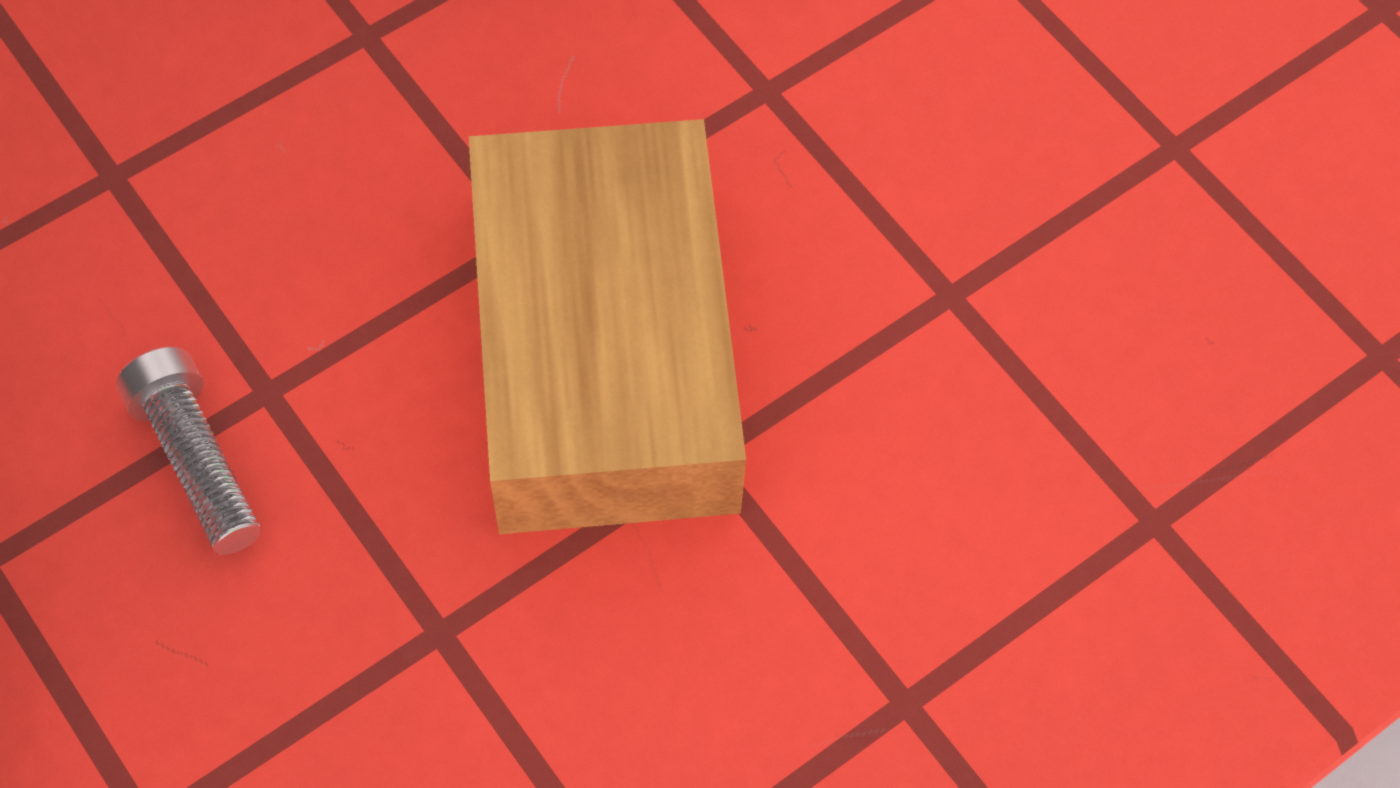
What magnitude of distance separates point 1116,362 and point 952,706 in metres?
0.066

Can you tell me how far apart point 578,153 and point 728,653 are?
0.083 metres

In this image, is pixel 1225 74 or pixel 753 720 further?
pixel 1225 74

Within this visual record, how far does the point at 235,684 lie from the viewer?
1.004 feet

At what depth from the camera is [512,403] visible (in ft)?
1.003

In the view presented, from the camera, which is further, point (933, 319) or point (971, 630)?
point (933, 319)

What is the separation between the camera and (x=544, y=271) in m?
0.316

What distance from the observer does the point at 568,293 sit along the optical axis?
31.4cm

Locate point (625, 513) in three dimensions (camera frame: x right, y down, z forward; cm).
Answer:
(-1.2, 1.8, 31.6)

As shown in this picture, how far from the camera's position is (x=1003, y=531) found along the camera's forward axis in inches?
12.60

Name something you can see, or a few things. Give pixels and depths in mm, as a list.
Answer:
- bolt [189,443]: 313 mm

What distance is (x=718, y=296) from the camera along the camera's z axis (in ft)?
1.033

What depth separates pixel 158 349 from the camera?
0.318m

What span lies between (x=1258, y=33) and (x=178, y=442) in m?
0.200

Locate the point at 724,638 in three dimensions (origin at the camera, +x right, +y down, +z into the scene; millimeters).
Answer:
(4, 37, 311)

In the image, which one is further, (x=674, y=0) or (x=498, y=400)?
(x=674, y=0)

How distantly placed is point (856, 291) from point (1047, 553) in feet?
0.179

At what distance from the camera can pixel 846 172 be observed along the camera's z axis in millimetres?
349
